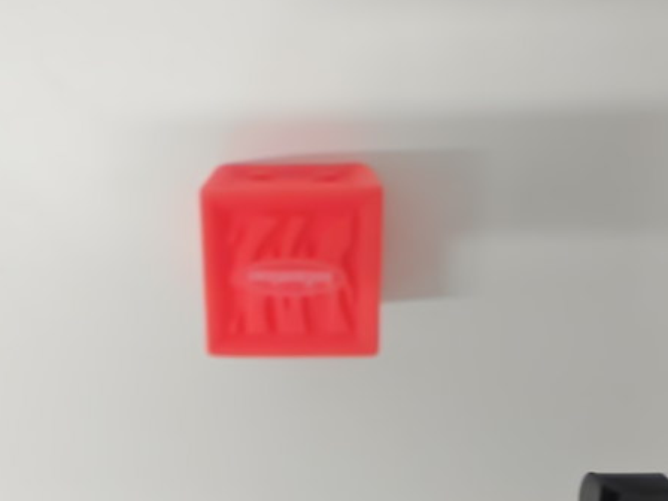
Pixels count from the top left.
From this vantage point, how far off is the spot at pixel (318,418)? 0.292 m
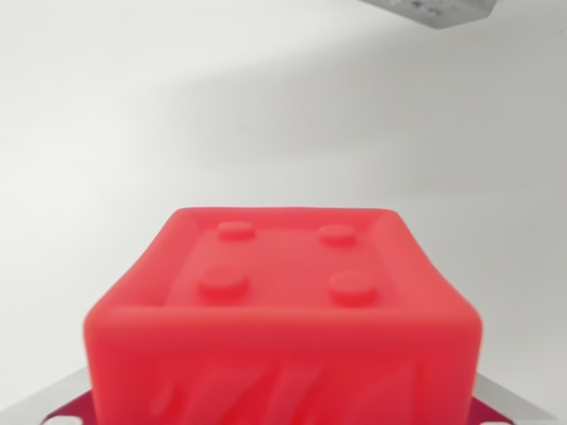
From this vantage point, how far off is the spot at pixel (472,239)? 0.223 m
